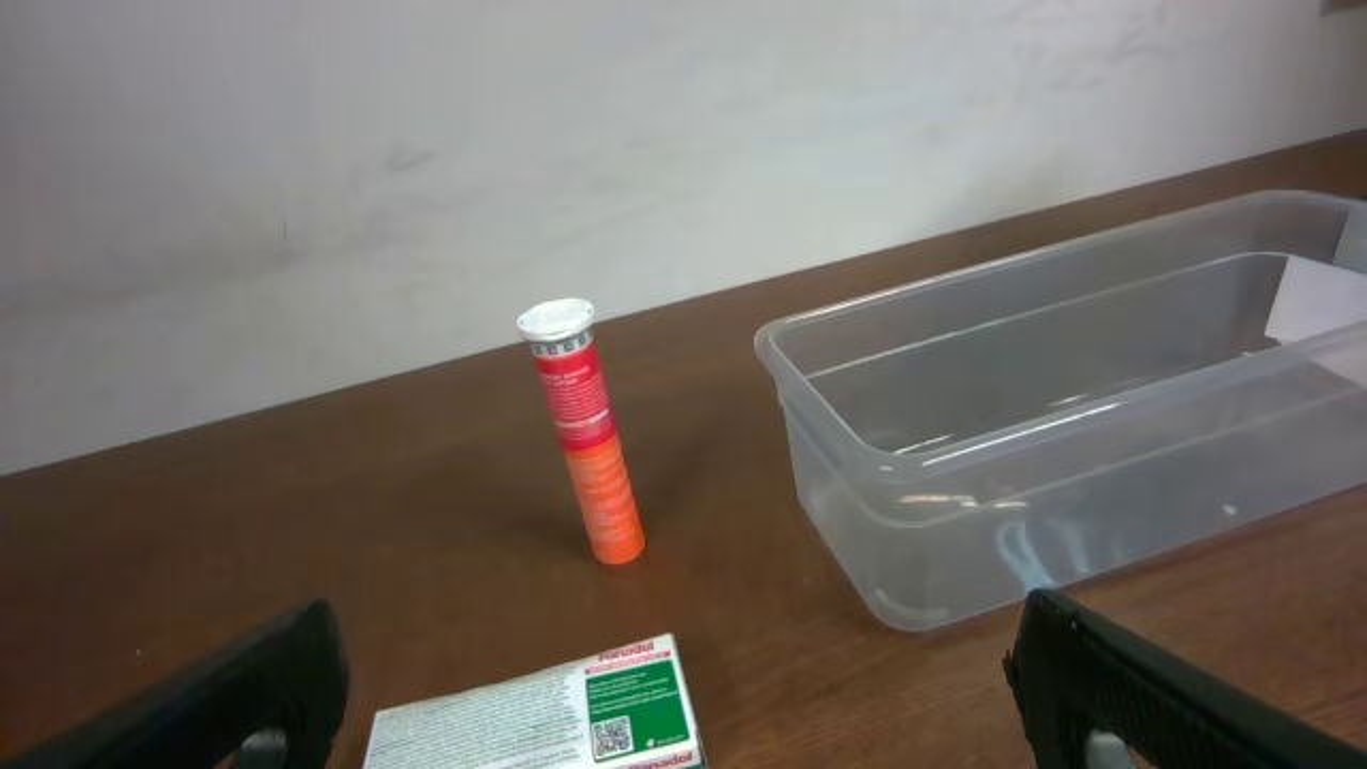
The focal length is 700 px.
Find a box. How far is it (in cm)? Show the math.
Pixel: (537, 716)
Edge pixels: (417, 701), (690, 701)
Size in pixels = 690 - 417 = 273 px
Physical size ≈ 10.7 cm
Distance from the camera = focal length · physical size / size in pixels = 700 · 10.7 / 273 = 27.4 cm
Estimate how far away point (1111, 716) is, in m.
0.075
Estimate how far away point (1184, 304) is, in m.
0.389
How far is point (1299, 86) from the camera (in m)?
0.706
